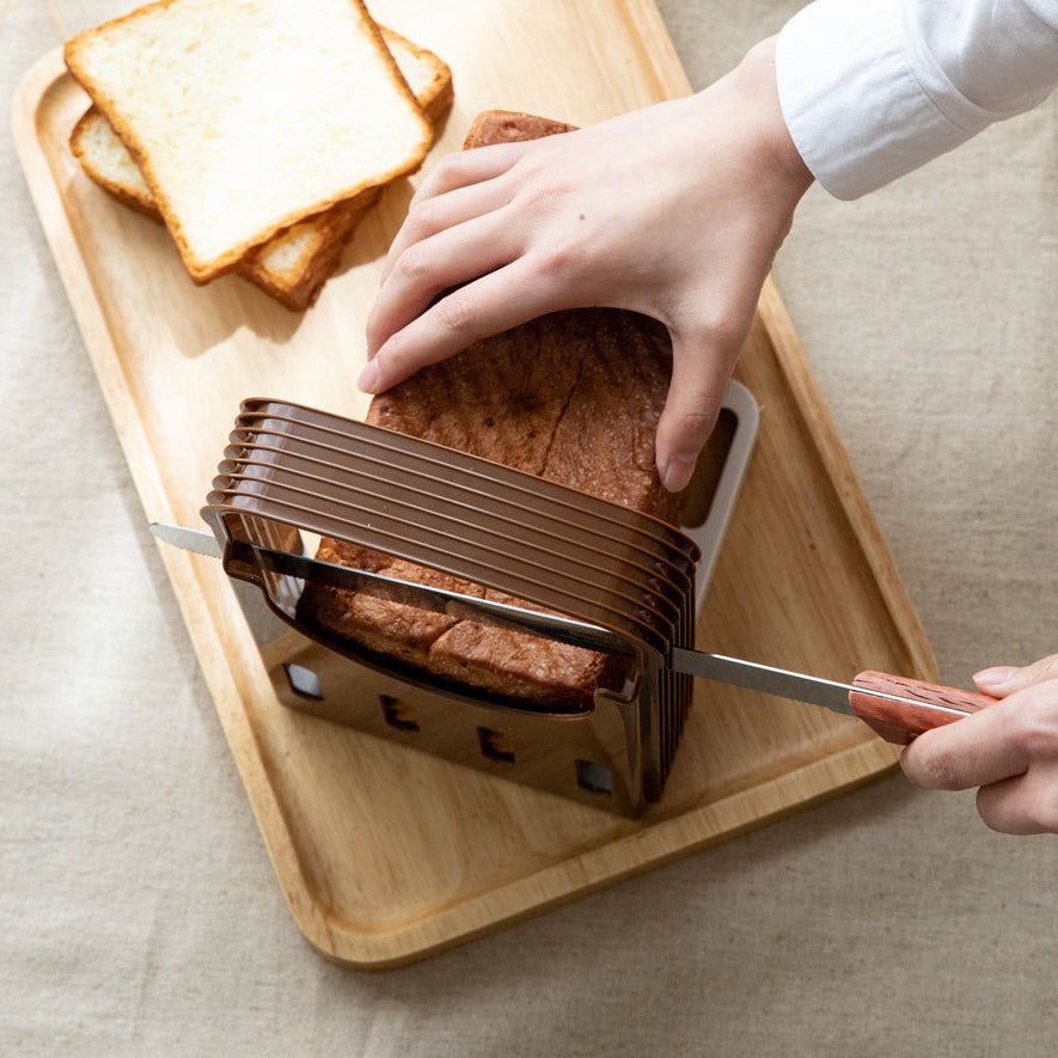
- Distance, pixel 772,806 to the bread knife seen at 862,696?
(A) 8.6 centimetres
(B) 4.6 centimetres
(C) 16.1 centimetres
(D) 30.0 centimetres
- (C) 16.1 centimetres
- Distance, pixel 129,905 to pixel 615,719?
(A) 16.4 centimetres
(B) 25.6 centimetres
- (B) 25.6 centimetres
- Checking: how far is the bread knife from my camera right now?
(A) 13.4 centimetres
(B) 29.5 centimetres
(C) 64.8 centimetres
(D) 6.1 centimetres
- (C) 64.8 centimetres
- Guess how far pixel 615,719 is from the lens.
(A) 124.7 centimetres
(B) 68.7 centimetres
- (B) 68.7 centimetres
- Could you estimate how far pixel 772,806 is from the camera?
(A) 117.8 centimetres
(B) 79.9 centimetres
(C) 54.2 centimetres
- (B) 79.9 centimetres
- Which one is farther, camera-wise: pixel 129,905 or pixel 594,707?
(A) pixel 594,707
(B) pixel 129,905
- (B) pixel 129,905
